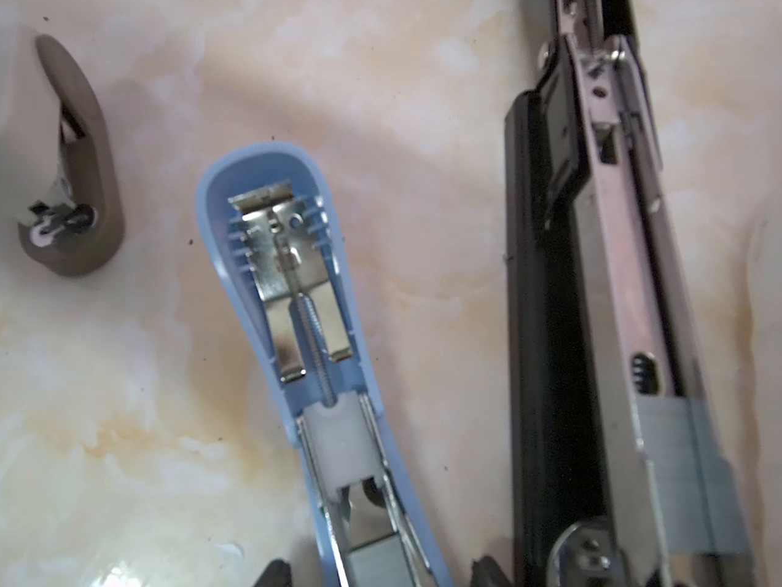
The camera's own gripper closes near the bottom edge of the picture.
What direction, left or right, puts the gripper in line with the freed pale-blue plastic stapler seen at x=268, y=221? Answer: Left.
Need depth of the freed pale-blue plastic stapler seen at x=268, y=221 from the camera. Answer: 8.8 cm.
